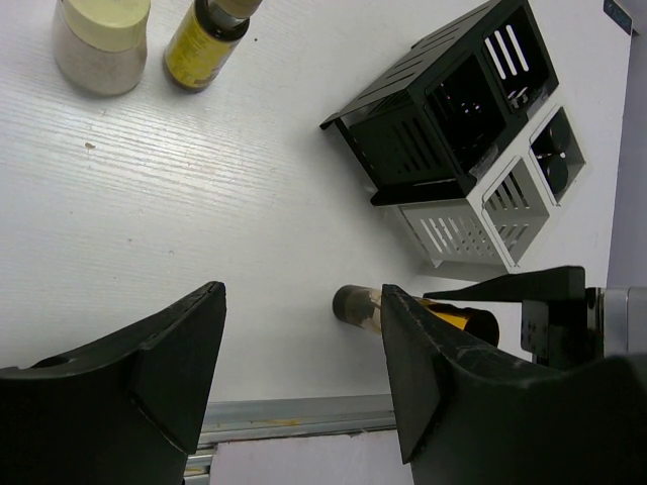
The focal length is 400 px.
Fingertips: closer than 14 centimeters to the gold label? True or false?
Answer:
false
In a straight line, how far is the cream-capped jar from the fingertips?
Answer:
About 20 centimeters from the cream-capped jar.
